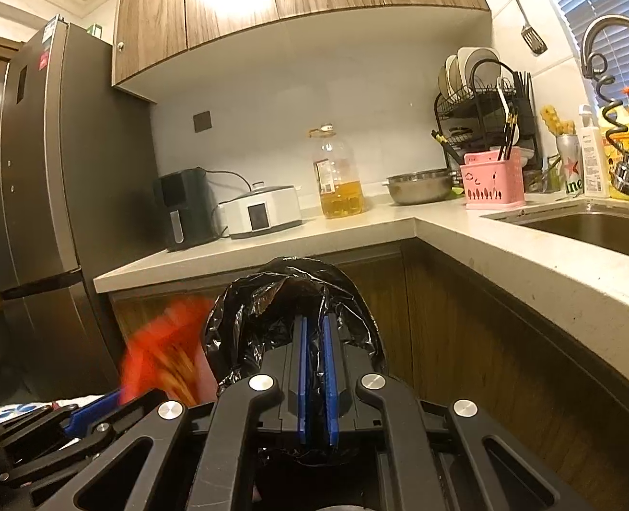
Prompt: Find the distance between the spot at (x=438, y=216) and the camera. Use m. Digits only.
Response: 0.610

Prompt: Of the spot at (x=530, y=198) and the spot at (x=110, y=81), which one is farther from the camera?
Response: spot at (x=110, y=81)

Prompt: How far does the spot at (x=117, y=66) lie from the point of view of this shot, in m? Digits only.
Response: 0.815

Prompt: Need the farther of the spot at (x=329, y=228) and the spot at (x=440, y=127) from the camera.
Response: spot at (x=440, y=127)

